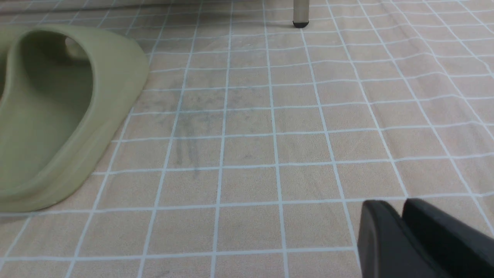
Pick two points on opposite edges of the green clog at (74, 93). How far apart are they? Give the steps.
Physical size ≈ 14.2 cm
Edges: (74, 26), (74, 192)
Size in the image = 192 - 26 = 166 px
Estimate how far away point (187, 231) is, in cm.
26.1
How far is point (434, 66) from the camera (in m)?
0.391
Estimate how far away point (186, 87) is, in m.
0.396
